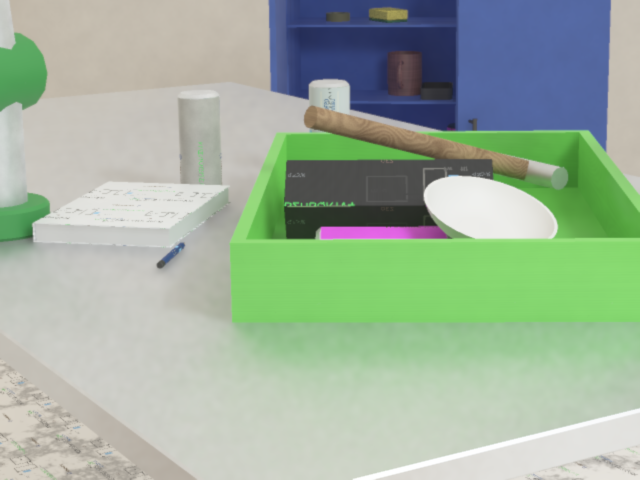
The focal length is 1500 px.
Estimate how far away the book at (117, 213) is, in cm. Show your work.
Real span: about 18.6 cm
Edge pixels: (54, 211), (211, 216)
Span in pixels = sqrt((211 - 54)^2 + (216 - 211)^2) = 157 px
Distance from the camera = focal length * real span / span in pixels = 1500 * 18.6 / 157 = 177.7 cm
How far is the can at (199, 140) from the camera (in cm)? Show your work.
Real span: about 11.8 cm
Edge pixels: (198, 90), (201, 184)
Span in pixels = sqrt((201 - 198)^2 + (184 - 90)^2) = 94 px
Distance from the camera = focal length * real span / span in pixels = 1500 * 11.8 / 94 = 188.3 cm
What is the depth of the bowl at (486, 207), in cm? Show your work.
Real span: about 12.5 cm
Edge pixels: (427, 207), (546, 207)
Span in pixels = 546 - 427 = 119 px
Distance from the camera = focal length * real span / span in pixels = 1500 * 12.5 / 119 = 157.6 cm
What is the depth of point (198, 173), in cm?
188.6
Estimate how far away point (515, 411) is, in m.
1.14
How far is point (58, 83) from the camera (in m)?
5.35
